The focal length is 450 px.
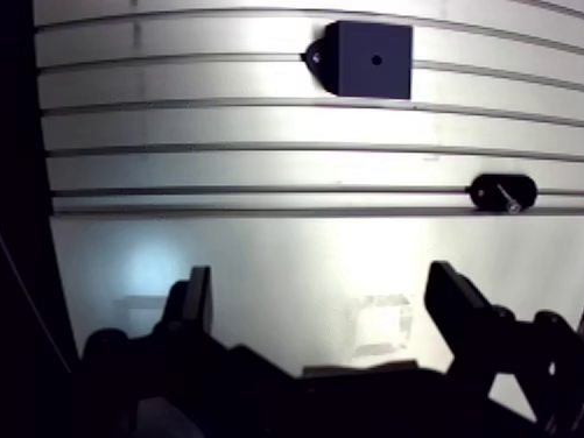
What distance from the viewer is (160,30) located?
0.433 meters

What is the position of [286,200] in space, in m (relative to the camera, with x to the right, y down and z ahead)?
(-0.007, -0.021, 0.519)

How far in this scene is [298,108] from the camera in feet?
1.582

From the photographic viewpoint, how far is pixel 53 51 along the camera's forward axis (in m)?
0.423

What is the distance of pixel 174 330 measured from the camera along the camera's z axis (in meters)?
0.118

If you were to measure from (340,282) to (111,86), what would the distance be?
357 mm

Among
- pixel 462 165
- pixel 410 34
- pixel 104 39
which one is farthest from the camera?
pixel 462 165

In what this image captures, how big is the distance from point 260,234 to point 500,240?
321mm

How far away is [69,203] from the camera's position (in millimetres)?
489

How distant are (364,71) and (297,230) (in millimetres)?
200

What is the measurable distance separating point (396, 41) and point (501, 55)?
17.9cm

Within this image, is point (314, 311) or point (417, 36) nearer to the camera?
point (417, 36)

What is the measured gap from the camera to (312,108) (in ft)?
1.585

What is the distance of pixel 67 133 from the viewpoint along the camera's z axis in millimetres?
460

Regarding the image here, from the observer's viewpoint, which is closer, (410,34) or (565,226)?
(410,34)

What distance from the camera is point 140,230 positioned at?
1.631ft

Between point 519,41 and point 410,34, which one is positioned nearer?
point 410,34

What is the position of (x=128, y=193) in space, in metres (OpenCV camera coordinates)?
(-0.189, -0.030, 0.496)

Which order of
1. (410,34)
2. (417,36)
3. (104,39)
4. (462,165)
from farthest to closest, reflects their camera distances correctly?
(462,165)
(417,36)
(104,39)
(410,34)

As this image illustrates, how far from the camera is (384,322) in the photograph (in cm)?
58.0

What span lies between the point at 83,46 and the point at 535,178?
1.926 ft

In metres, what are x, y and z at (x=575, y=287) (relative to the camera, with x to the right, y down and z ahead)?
(0.454, 0.105, 0.602)

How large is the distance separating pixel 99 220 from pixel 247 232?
0.174 meters
